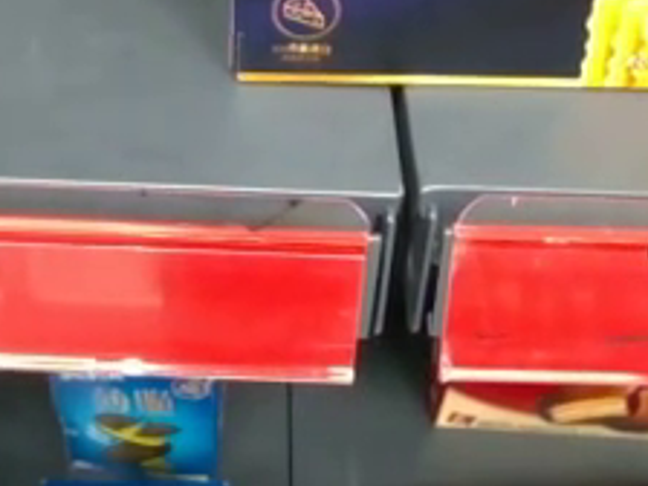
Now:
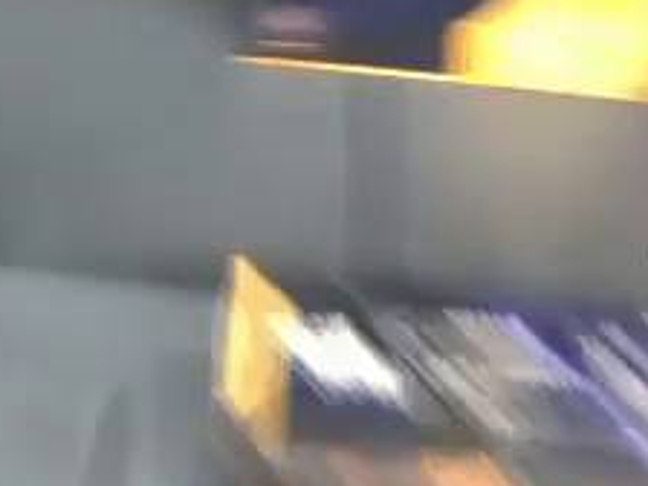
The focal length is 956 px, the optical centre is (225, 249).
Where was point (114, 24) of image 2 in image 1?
out of view
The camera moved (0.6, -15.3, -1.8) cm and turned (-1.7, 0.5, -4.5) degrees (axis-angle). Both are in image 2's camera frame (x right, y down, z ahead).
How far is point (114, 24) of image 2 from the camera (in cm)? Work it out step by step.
Same point in image 1: out of view, so can't triangulate
Estimated depth ≈ 41.5 cm
